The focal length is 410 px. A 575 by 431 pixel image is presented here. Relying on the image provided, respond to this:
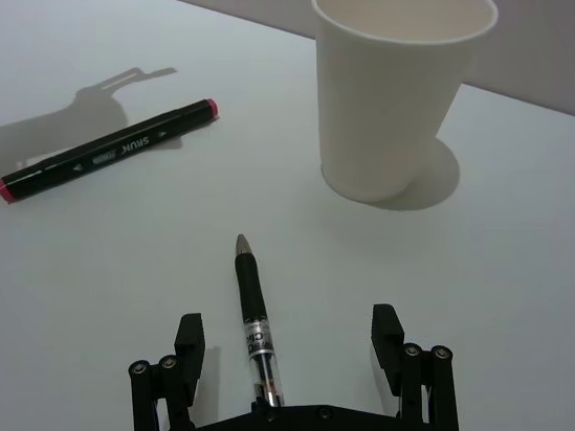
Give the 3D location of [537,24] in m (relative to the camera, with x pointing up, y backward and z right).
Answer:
(0.143, -0.306, 0.188)

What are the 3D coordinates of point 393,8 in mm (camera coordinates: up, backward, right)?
(121, -236, 62)

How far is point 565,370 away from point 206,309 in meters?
0.183

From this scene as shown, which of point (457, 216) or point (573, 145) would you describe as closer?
point (457, 216)

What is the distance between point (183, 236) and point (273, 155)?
0.094m

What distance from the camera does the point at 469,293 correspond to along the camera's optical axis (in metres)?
0.235

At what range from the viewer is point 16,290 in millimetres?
221

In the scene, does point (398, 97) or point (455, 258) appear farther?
point (455, 258)

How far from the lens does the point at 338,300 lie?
230 mm

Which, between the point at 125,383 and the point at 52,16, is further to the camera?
the point at 52,16

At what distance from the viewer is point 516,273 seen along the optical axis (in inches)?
9.55

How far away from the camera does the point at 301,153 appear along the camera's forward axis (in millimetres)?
306

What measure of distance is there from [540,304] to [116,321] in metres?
0.230

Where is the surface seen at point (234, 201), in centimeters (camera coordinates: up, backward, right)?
(0.9, -27.2, -3.5)

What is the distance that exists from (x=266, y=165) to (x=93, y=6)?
32.3 centimetres

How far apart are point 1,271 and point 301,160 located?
0.654 ft

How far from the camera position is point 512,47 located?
32.7cm

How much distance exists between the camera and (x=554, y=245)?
255mm

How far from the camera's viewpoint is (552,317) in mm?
226

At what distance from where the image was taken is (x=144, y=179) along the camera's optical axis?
0.280 metres

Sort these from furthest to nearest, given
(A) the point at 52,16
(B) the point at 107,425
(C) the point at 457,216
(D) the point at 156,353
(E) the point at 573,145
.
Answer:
(A) the point at 52,16
(E) the point at 573,145
(C) the point at 457,216
(D) the point at 156,353
(B) the point at 107,425

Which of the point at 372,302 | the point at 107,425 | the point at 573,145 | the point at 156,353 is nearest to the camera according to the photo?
the point at 107,425

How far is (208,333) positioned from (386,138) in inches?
5.51
